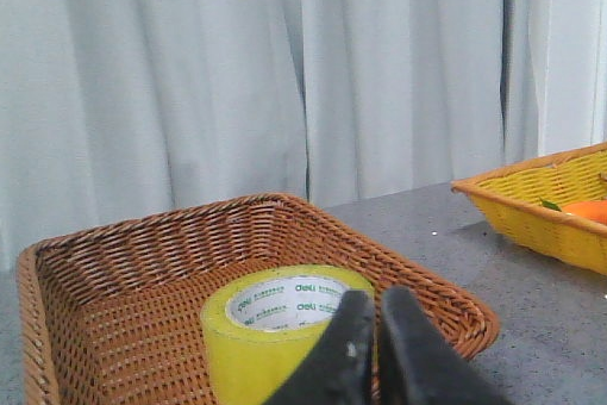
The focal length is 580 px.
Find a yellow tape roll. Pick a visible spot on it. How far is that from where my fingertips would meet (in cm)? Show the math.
Where the fingertips would meet: at (370, 358), depth ≈ 11.6 cm
Yellow tape roll: at (264, 319), depth ≈ 41.2 cm
Forward = object depth - fingertip depth = 41.2 - 11.6 = 29.6 cm
Right of the fingertips ≈ -7.5 cm
Down from the fingertips ≈ 5.7 cm
Total distance = √(forward² + right² + down²) = √(29.6² + (-7.5)² + 5.7²) = 31.1 cm
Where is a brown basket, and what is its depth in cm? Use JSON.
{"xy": [121, 400], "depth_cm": 36.9}
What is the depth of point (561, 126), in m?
0.98
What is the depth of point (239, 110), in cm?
66.0
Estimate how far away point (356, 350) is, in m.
0.09
